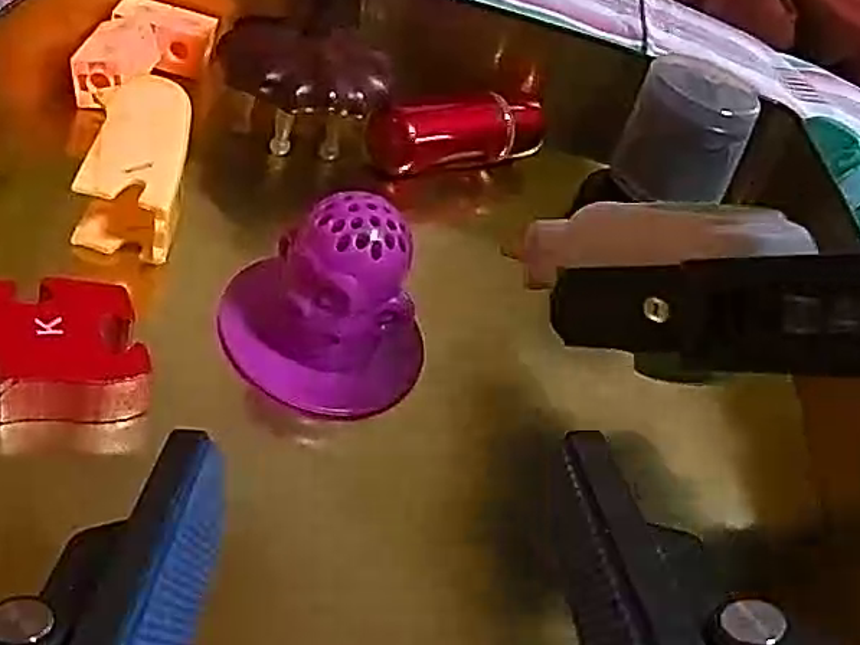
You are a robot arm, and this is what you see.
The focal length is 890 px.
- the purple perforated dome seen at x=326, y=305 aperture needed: 52 millimetres
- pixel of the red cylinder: x=455, y=133
